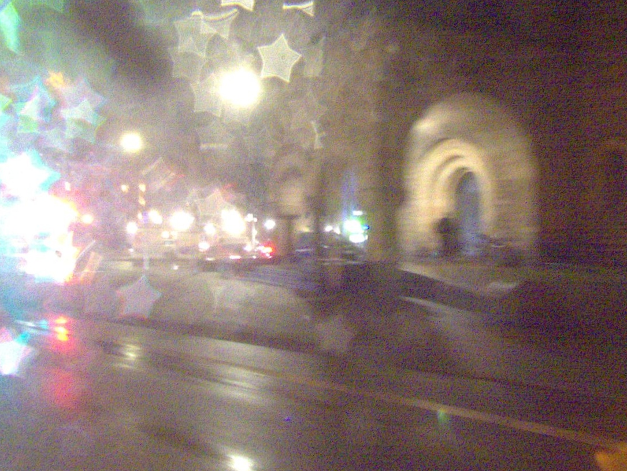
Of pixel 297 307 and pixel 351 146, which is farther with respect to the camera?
pixel 351 146

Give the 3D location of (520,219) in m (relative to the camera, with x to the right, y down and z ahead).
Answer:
(6.06, -0.47, 17.76)

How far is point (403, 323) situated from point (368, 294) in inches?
151

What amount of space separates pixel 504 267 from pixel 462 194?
498 cm

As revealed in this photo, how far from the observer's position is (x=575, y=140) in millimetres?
17806

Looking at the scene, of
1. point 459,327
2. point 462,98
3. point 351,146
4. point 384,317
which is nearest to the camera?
point 459,327

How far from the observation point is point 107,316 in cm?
1123

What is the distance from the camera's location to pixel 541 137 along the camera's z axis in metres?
17.2

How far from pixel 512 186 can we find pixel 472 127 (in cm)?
223

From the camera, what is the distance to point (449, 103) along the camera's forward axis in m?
18.1

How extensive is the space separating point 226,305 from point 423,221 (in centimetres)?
1165

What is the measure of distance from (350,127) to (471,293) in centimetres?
634

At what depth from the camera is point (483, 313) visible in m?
10.3

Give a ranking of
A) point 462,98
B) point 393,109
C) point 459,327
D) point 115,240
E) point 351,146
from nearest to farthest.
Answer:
point 459,327 → point 393,109 → point 351,146 → point 462,98 → point 115,240

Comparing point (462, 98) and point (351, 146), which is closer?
point (351, 146)

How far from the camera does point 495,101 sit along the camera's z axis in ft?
55.0

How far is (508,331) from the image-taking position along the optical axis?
29.1 feet

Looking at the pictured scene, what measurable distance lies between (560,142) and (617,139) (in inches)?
56.1

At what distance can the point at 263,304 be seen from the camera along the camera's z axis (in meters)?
12.0

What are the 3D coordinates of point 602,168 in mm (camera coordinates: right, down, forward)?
(8206, -1871, 17362)

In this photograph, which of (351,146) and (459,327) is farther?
(351,146)

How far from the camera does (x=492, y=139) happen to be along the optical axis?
1851cm

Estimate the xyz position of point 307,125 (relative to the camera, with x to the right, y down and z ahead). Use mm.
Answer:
(-227, -3321, 17999)
